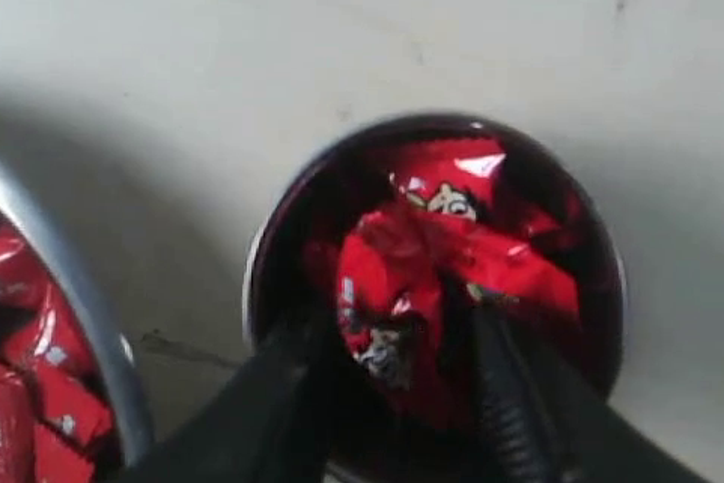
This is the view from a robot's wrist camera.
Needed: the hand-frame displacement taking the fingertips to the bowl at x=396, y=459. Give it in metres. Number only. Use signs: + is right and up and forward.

-0.002, -0.023, +0.002

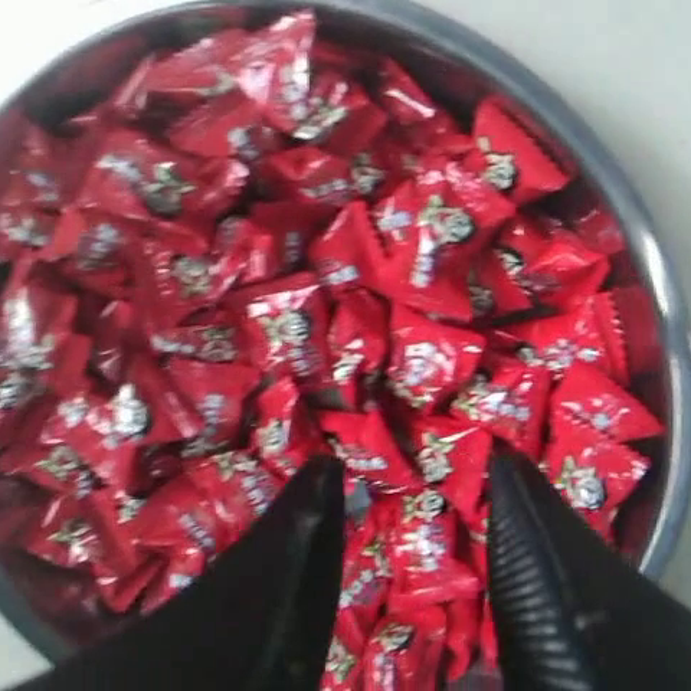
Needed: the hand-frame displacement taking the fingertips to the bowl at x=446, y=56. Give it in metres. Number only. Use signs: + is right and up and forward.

+0.008, +0.070, +0.091

